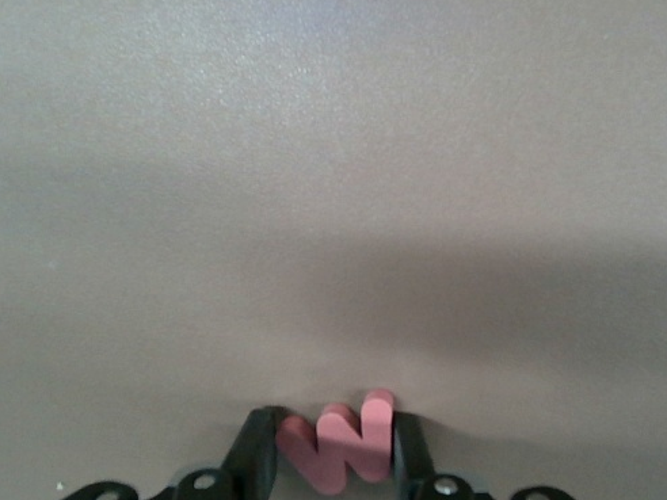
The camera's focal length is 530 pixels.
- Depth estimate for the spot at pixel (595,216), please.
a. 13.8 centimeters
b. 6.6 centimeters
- a
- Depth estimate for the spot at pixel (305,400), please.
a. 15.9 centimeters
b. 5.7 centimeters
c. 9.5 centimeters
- a
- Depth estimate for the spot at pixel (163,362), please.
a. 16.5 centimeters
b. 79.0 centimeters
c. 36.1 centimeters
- a
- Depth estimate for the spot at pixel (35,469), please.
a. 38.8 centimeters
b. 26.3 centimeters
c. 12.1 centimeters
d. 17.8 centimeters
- d
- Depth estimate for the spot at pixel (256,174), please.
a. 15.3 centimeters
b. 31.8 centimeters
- a
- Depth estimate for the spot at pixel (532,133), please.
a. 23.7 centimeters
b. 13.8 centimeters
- b
